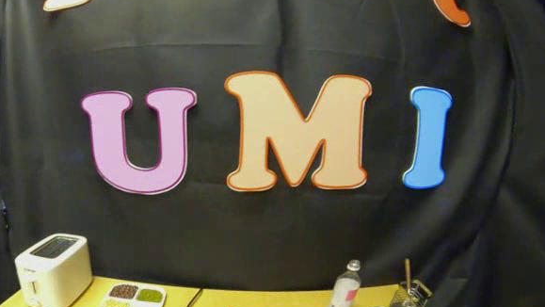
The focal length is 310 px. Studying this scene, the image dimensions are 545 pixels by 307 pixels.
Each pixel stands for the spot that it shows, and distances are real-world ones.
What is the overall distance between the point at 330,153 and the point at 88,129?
63.1cm

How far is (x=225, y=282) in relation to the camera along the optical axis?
29.32 inches

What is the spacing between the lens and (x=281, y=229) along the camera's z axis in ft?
2.439

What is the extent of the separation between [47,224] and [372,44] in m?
1.108

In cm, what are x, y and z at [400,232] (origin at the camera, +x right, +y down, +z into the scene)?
(39.4, 23.1, 80.1)

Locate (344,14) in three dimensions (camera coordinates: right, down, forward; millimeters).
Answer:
(232, -413, 728)

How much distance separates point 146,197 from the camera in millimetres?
702

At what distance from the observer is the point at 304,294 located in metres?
0.757

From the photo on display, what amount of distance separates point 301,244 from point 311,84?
0.446 metres

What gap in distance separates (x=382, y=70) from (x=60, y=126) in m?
0.900

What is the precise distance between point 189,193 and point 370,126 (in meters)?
0.501

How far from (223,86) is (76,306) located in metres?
0.715

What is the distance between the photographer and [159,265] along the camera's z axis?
722 millimetres

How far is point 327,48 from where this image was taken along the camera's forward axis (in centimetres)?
72.1

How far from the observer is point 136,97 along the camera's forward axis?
0.687 metres

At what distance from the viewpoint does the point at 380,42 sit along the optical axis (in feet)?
2.451

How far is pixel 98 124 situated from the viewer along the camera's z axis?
68.1 centimetres

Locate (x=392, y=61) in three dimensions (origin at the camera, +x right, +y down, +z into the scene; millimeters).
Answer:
(356, -279, 753)
